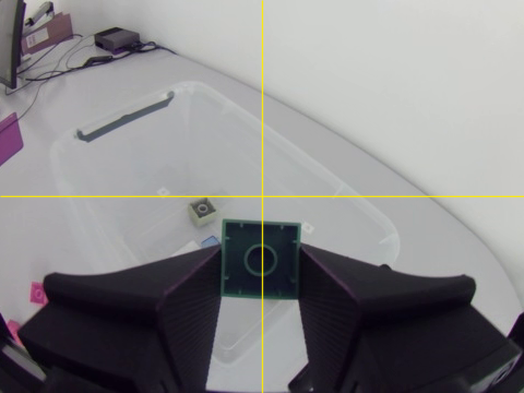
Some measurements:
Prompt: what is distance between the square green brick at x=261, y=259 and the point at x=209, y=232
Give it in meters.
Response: Around 0.261 meters.

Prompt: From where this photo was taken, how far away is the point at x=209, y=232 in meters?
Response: Around 0.347 meters.

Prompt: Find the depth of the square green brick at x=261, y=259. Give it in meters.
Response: Around 0.098 meters.

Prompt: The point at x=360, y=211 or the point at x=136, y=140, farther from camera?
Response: The point at x=136, y=140.

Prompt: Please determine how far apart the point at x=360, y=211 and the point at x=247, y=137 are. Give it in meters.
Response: Around 0.129 meters.

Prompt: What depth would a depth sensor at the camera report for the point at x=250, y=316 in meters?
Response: Around 0.285 meters.

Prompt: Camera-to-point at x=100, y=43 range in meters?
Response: Around 0.711 meters.

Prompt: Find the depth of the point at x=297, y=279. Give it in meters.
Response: Around 0.094 meters.

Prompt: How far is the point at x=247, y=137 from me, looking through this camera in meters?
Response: Around 0.242 meters.

